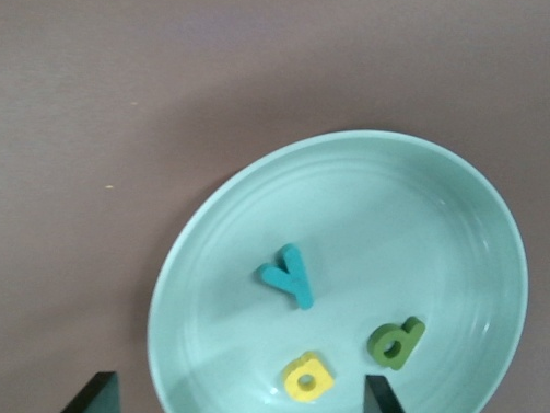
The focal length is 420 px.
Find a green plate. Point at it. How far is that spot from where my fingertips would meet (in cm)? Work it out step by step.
Where the fingertips would meet: at (245, 385), depth ~ 16.4 cm
Green plate: at (412, 207), depth ~ 22.4 cm
Forward = object depth - fingertip depth = 22.4 - 16.4 = 6.0 cm
Right of the fingertips ~ 8.5 cm
Down from the fingertips ~ -7.2 cm
Total distance = sqrt(forward**2 + right**2 + down**2) = sqrt(6.0**2 + 8.5**2 + (-7.2)**2) = 12.7 cm
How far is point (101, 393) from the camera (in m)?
0.134
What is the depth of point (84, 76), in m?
0.188
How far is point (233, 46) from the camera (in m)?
0.196
